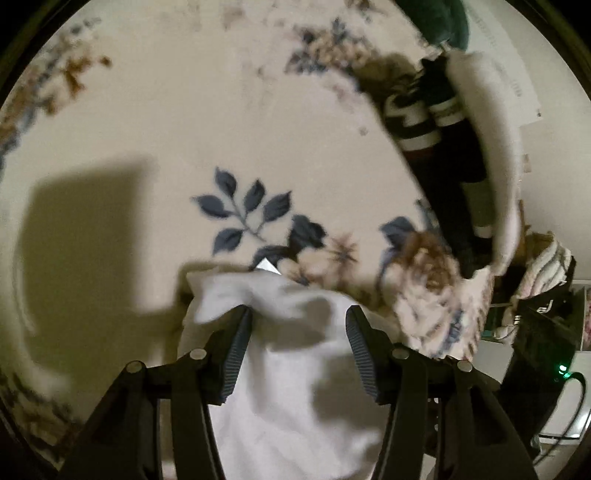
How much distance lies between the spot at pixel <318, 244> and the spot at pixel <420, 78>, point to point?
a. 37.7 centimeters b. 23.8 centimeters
b
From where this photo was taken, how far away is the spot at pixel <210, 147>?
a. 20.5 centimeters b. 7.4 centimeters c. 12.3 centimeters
c
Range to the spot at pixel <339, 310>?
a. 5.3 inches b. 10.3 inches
a
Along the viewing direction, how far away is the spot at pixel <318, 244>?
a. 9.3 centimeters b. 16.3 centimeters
b
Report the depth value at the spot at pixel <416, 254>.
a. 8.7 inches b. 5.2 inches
a
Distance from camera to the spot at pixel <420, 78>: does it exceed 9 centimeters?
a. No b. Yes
b
